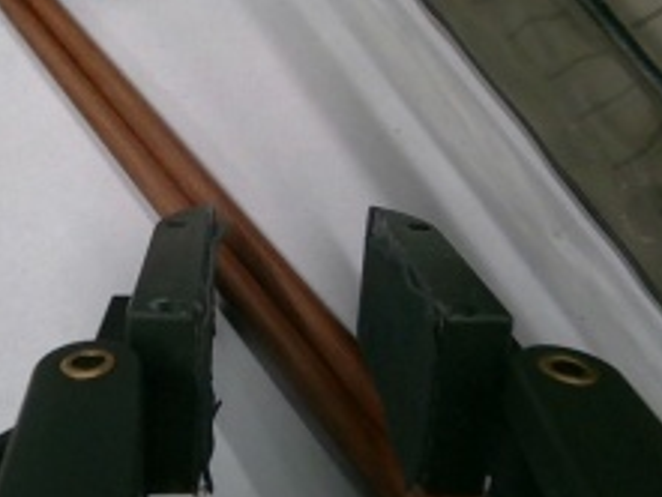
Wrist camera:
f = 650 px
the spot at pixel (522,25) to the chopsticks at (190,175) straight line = 6.0 cm
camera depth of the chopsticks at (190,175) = 11.2 cm
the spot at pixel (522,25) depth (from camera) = 11.0 cm
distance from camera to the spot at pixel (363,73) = 12.6 cm
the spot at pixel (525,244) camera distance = 12.2 cm
